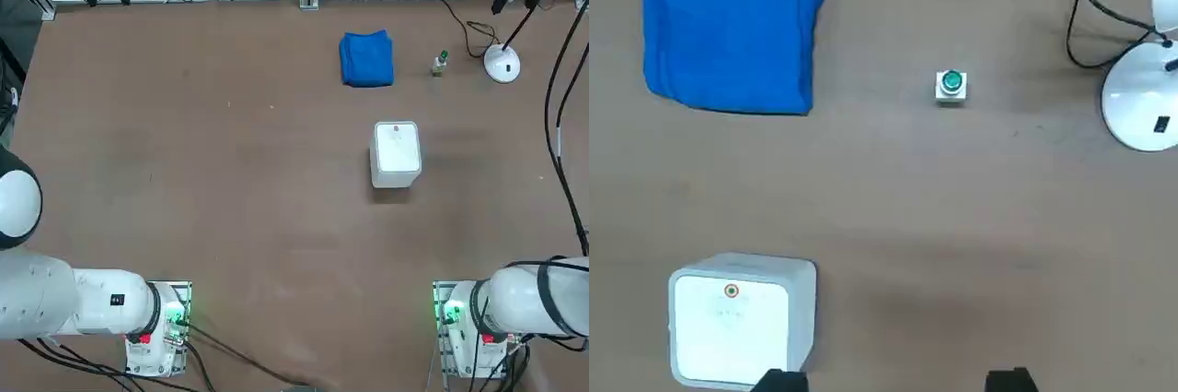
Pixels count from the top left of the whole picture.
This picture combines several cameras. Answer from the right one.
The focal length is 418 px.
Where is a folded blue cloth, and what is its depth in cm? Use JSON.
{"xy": [732, 42], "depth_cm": 51.1}
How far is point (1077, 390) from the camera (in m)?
0.63
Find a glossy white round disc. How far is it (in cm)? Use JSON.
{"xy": [1138, 97], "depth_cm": 53.6}
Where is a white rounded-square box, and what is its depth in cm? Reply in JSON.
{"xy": [739, 318], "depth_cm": 48.9}
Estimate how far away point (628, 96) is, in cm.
55.2
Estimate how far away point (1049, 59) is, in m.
0.54
